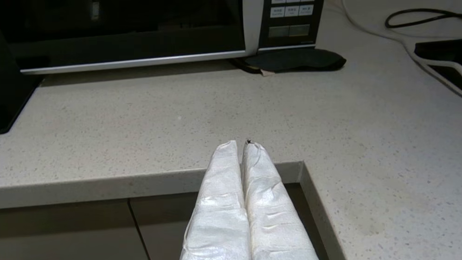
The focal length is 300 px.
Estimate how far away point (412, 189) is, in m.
0.310
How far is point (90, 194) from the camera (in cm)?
35.3
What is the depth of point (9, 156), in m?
0.389
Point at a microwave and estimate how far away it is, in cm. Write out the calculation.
Location: (67, 35)
Endpoints: (4, 37), (315, 37)
Size in the image = 315 - 4 = 311 px
Real size: about 47.9 cm
Depth = focal length * real size / size in the image = 300 * 47.9 / 311 = 46.2 cm
